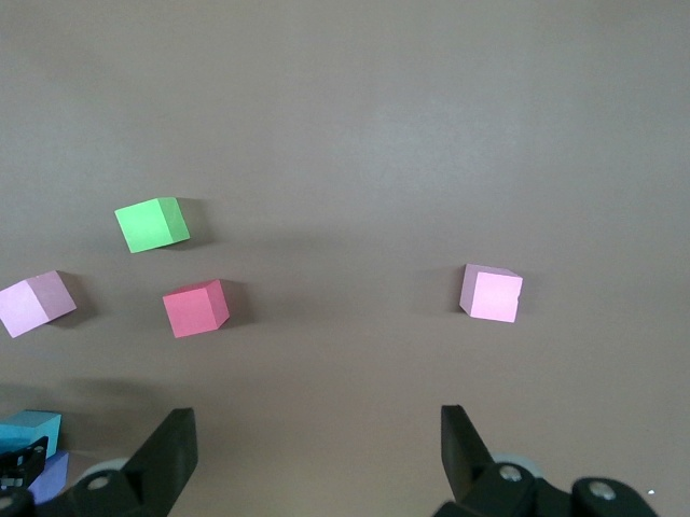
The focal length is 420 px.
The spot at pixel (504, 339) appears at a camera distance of 0.61 m.
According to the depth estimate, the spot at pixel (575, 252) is 0.59 m from the camera.
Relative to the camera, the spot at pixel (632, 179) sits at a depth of 0.57 m.
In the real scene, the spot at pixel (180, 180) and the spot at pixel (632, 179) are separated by 0.62 m, point to point.
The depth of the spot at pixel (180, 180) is 0.58 m.
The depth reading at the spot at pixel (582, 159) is 0.57 m.
